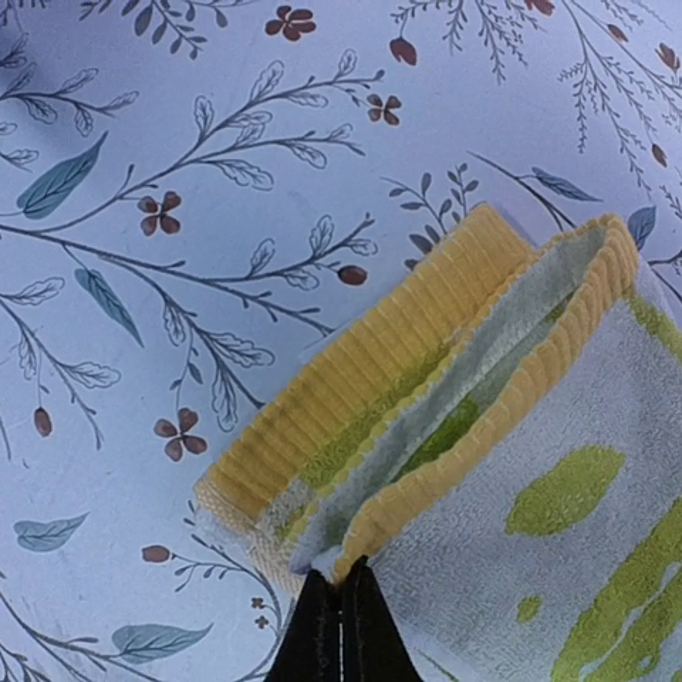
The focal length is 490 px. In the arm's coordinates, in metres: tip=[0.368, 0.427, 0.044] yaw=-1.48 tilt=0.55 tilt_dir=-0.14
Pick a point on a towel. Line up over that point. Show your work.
Towel: at (505, 436)
Spot straight below the gripper: (330, 557)
Offset right in the picture ≈ 0.046 m
Offset up in the picture ≈ 0.028 m
Picture right, in the arm's axes = (cos(yaw), sin(yaw)) = (cos(-1.48), sin(-1.48)) = (0.091, -0.996)
Picture up, in the arm's axes = (-sin(yaw), cos(yaw)) = (0.996, 0.091)
Move = offset right × picture right + offset up × picture up = 0.046 × (0.091, -0.996) + 0.028 × (0.996, 0.091) = (0.032, -0.043) m
New position = tip + move = (0.368, 0.427) + (0.032, -0.043) = (0.400, 0.384) m
Length of the move = √(0.032² + (-0.043)²) = 0.054 m
Lined up already (within 0.02 m)? 0.054 ≥ 0.02, so no
